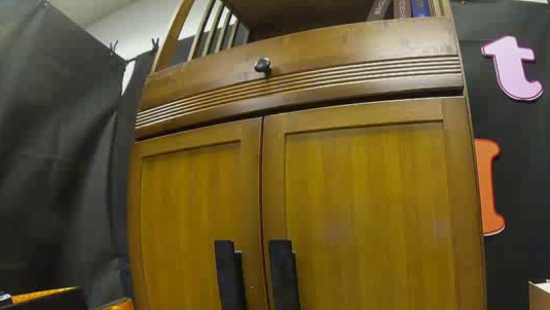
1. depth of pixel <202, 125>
about 0.561 m
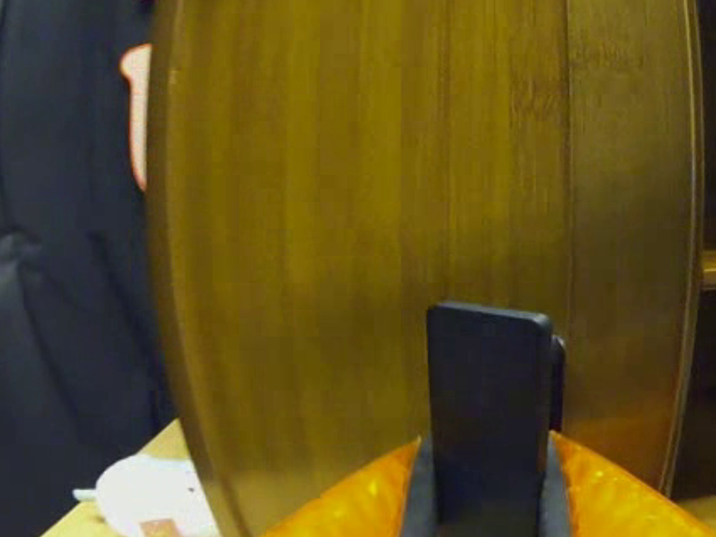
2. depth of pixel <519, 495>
about 0.111 m
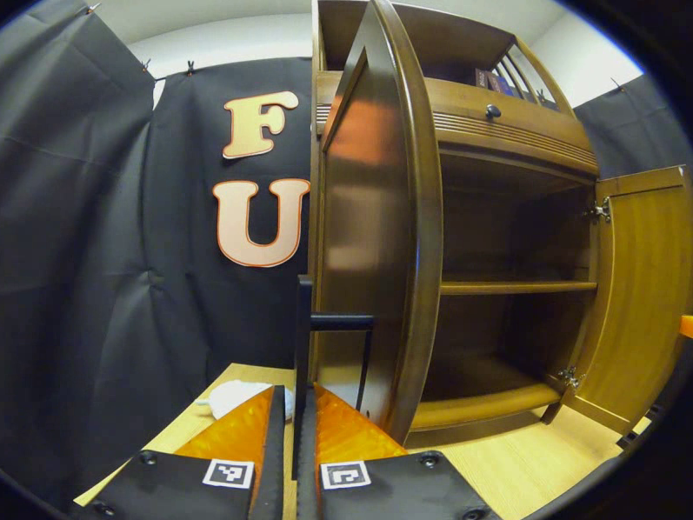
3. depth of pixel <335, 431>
about 0.085 m
